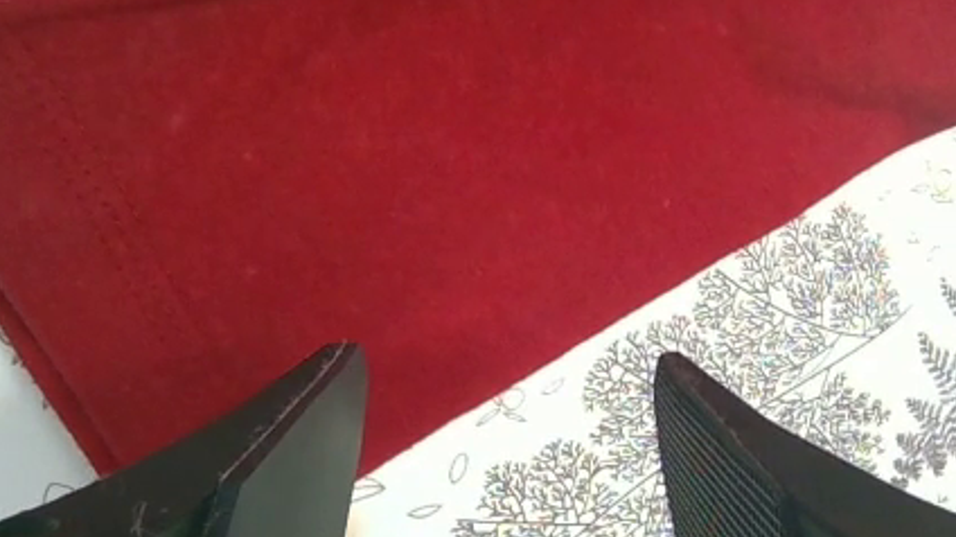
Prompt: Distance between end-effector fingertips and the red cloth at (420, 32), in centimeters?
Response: ~7.1 centimeters

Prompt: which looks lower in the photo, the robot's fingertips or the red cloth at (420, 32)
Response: the robot's fingertips

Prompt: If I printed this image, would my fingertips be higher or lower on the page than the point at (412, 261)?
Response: lower

